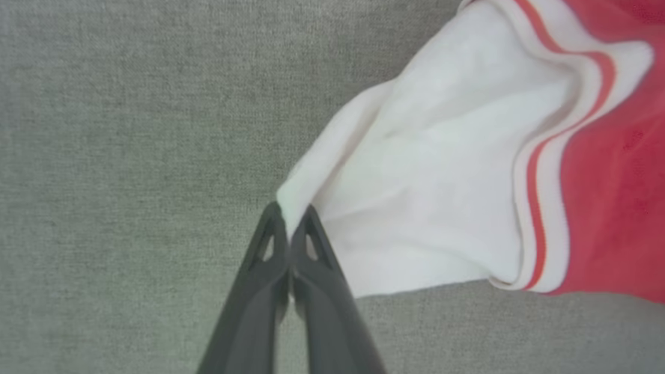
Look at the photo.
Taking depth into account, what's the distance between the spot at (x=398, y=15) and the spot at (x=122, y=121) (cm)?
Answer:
Looks like 11.9 centimetres.
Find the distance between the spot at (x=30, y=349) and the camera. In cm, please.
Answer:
The depth is 14.7 centimetres.
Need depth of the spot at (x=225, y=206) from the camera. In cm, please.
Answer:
14.7 centimetres from the camera.
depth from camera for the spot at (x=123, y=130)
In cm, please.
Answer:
Around 13.5 centimetres.
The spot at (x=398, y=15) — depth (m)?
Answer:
0.147 metres from the camera.
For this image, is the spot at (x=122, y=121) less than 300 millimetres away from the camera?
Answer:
Yes.
